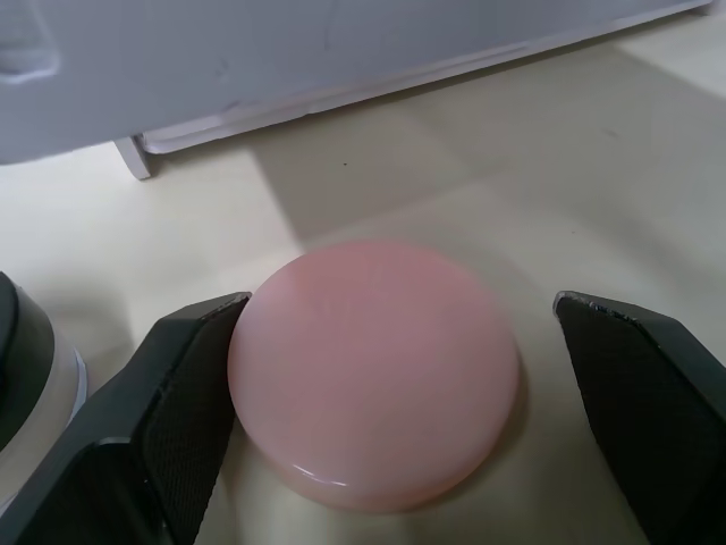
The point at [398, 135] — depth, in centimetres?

15.3

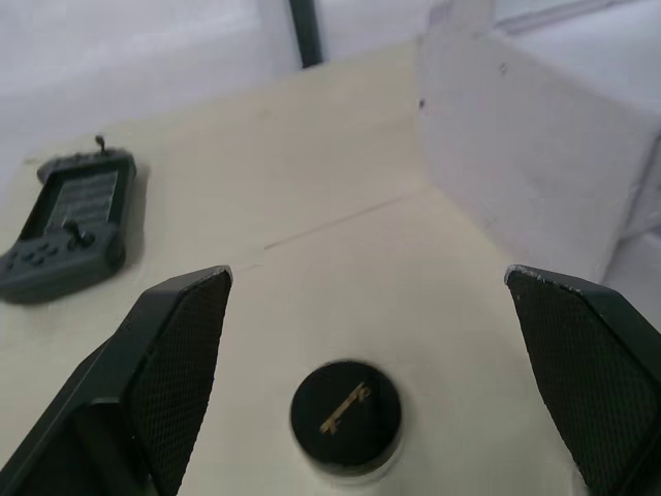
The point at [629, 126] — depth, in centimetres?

15.7

